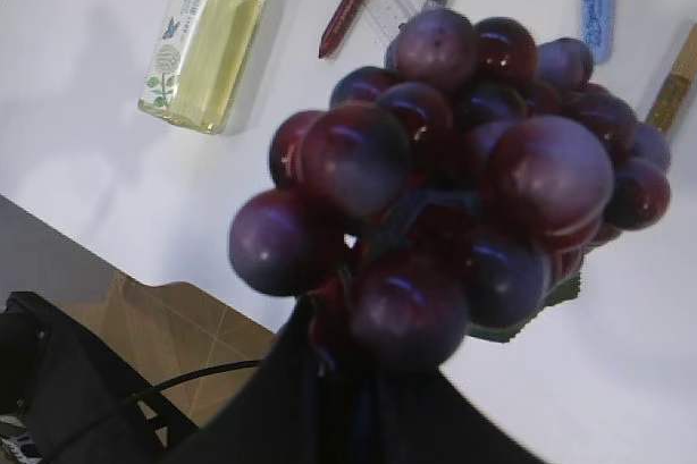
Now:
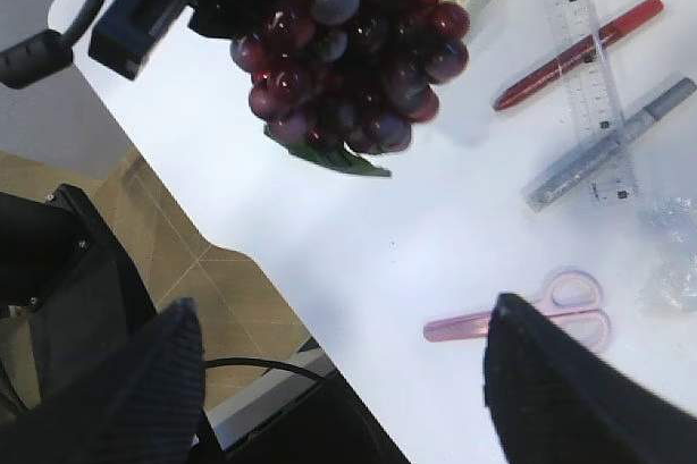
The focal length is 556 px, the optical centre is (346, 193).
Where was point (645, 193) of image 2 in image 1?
hidden
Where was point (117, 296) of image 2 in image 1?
[89, 368]
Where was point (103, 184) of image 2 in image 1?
[108, 304]
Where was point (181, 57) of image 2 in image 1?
[72, 141]
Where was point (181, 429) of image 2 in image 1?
on the gripper
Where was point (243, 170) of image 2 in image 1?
[153, 210]
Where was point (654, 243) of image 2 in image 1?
hidden
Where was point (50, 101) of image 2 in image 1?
[24, 248]
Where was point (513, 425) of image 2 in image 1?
on the gripper
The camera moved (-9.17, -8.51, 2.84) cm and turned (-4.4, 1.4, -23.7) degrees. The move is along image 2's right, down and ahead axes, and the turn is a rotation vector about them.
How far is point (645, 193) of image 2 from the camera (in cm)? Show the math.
Same point in image 1: hidden, so can't triangulate
Depth by eye ~ 37.7 cm
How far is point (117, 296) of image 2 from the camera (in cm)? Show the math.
Same point in image 1: (89, 368)
Lens distortion: small
With the camera's turn undone = (89, 368) rotated by (4.4, -1.4, 23.7) degrees = (36, 206)
Disparity in y = 206 - 296 = -90 px
Pixels from centre = 206 - 193 = 13 px
Depth = (focal length * move down - pixels from centre * move ahead) / disparity = (556 * (-8.51) - 13 * 2.84) / (-90) = (-4731.56 - 36.92) / (-90) = -4768.48 / (-90) = 53.0 cm
